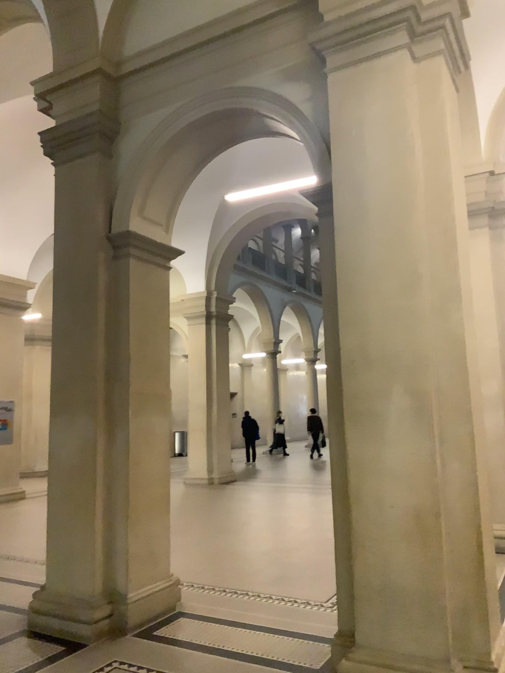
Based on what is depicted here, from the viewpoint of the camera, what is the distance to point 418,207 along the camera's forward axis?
3521mm

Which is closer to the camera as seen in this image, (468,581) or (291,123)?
(468,581)

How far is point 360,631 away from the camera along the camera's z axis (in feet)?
10.9

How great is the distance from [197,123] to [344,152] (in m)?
1.52

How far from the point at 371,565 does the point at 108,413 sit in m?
2.41

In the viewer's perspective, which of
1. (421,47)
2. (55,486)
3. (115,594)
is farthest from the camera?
(55,486)

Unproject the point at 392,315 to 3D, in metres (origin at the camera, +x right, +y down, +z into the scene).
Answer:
(0.85, -0.08, 3.40)

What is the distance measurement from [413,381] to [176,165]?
290 cm

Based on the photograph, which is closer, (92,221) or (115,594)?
(115,594)

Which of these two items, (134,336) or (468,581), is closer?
(468,581)

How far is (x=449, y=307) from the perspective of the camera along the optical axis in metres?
3.42

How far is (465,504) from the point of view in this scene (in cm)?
324

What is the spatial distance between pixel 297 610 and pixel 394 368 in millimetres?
2299

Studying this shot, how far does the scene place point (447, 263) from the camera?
3.50 m

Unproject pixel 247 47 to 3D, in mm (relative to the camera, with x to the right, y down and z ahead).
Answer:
(-33, -2208, 4398)

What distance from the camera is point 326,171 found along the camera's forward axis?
374 cm

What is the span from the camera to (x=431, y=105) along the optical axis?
11.9 feet

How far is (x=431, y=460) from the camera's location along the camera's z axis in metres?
3.20

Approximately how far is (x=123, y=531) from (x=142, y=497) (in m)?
0.30

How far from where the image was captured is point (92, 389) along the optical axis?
4672 mm

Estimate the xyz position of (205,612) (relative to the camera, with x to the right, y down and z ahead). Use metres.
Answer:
(-0.37, 2.25, 4.45)

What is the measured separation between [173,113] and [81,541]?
3539 millimetres

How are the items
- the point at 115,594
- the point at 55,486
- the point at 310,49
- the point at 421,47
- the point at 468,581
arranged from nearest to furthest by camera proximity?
1. the point at 468,581
2. the point at 421,47
3. the point at 310,49
4. the point at 115,594
5. the point at 55,486
